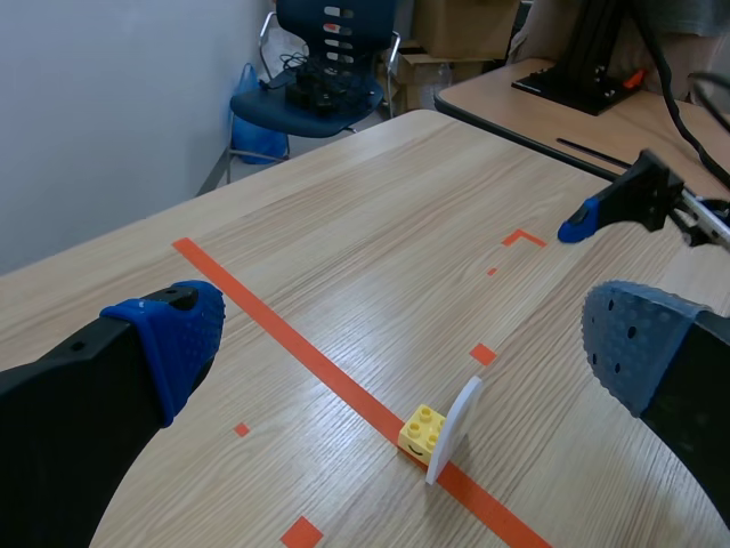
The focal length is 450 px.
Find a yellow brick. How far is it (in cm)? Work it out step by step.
Position in the image: (419, 433)
Opposite edges: (411, 454), (433, 410)
Apparent span = √((433 − 411)² + (454 − 410)²) = 49 px
Real span ≈ 3.5 cm
Distance from the camera = focal length × real span / apparent span = 450 × 3.5 / 49 = 32.1 cm
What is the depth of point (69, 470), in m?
0.068
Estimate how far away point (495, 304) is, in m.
0.458
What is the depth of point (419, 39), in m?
2.222
